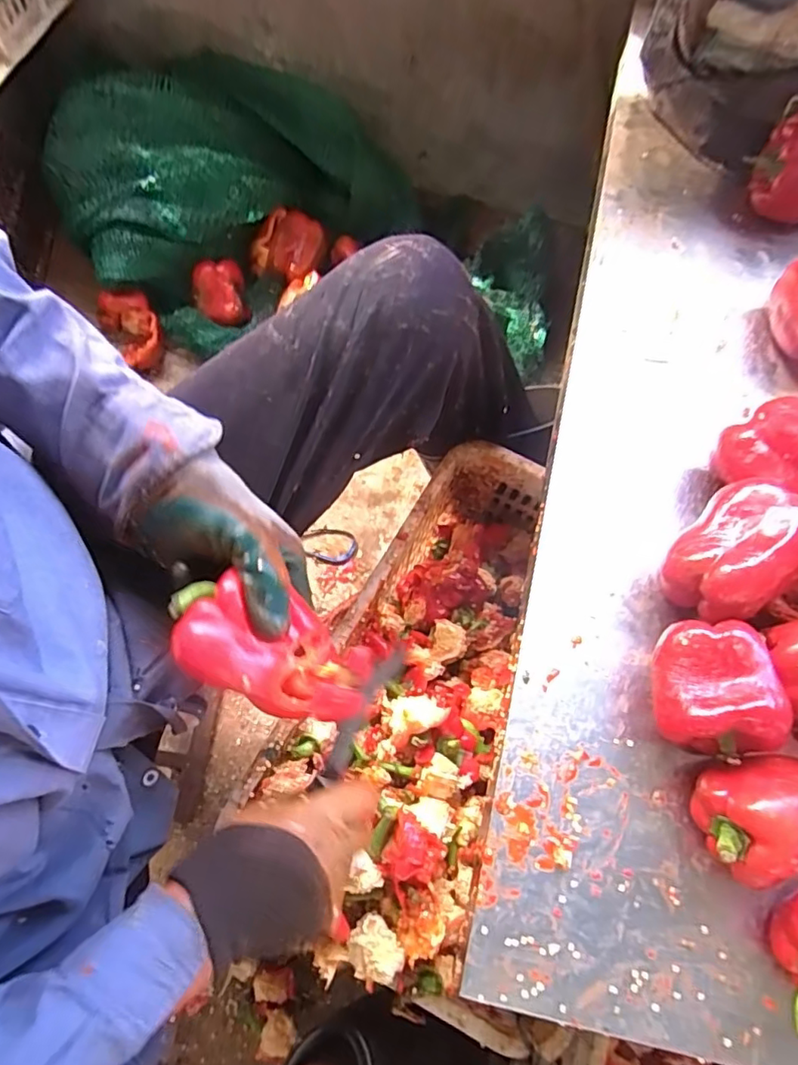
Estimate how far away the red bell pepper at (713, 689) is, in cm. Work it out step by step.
Edges: (650, 704), (791, 704)
True span ≈ 10.6 cm
Span in pixels = 791 − 650 = 141 px
Focal length ≈ 570 px
Depth = focal length × true span / span in pixels = 570 × 10.6 / 141 = 42.9 cm
